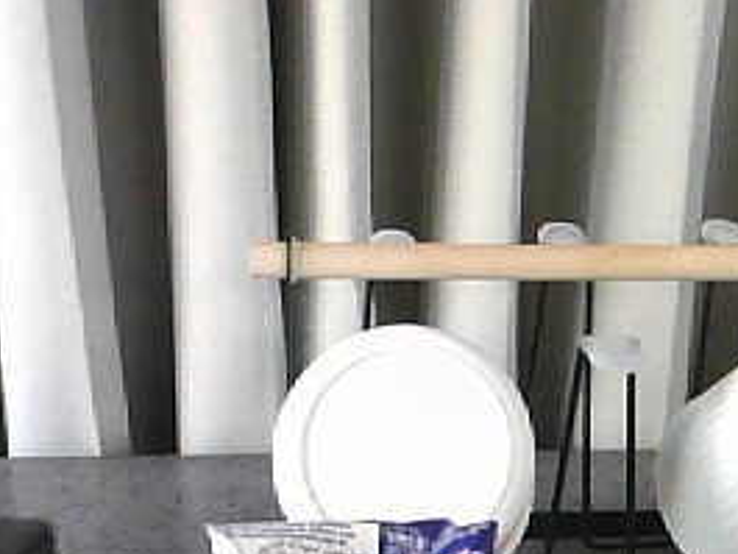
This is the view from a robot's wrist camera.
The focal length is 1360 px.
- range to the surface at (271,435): 0.690 m
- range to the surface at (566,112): 0.656 m
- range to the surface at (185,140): 0.619 m
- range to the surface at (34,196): 0.628 m
